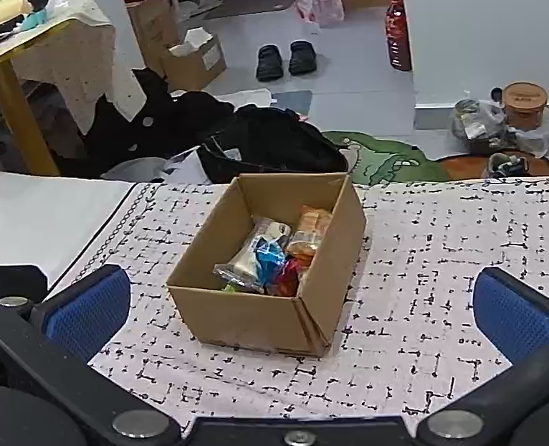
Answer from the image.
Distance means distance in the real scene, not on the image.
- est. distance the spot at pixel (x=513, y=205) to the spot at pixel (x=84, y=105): 1.30 m.
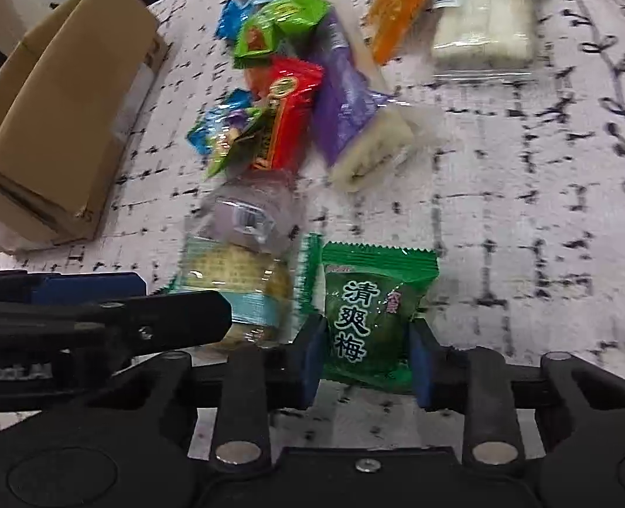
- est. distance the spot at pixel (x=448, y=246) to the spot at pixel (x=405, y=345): 0.05 m.
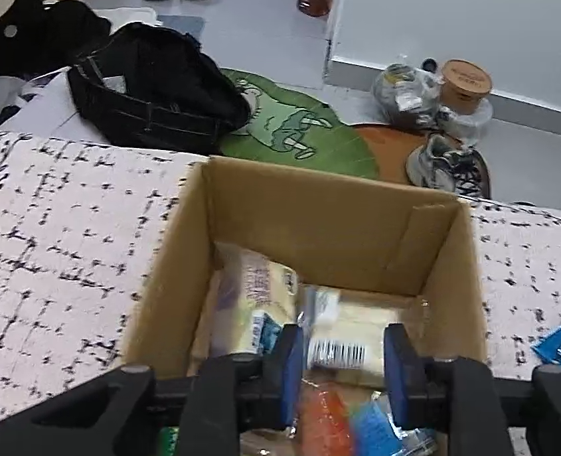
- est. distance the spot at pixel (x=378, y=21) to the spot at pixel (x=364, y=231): 1.08 m.
